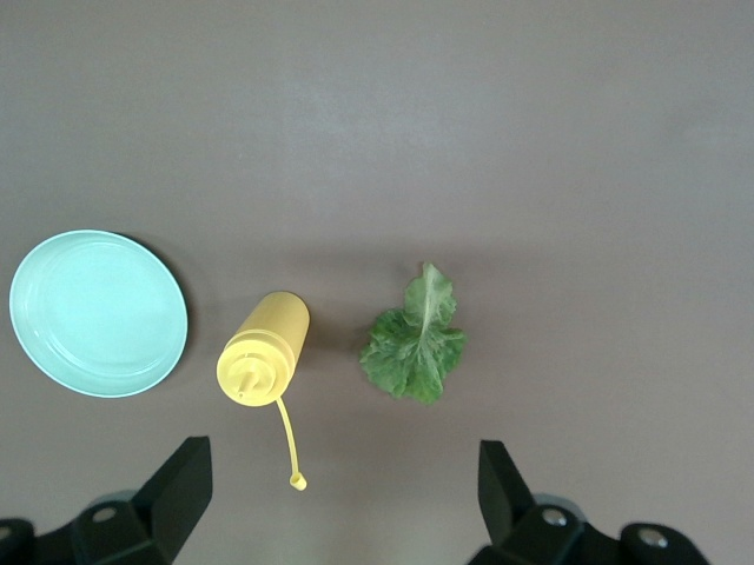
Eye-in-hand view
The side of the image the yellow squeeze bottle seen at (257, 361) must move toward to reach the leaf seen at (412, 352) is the right.
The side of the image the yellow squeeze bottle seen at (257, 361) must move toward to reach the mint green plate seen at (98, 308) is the left.
